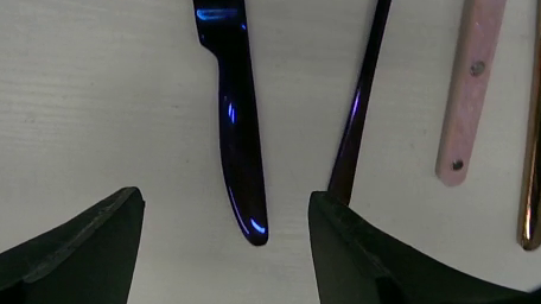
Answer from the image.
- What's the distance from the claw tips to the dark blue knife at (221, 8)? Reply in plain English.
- 7.1 cm in a straight line.
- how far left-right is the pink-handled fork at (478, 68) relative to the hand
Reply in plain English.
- For the pink-handled fork at (478, 68): 10.0 cm right.
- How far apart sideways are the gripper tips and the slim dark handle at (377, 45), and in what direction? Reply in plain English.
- Roughly 5.9 cm right.
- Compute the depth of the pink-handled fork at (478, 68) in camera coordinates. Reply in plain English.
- It's 18.5 cm away.
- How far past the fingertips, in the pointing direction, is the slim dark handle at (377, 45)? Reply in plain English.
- 6.5 cm ahead.
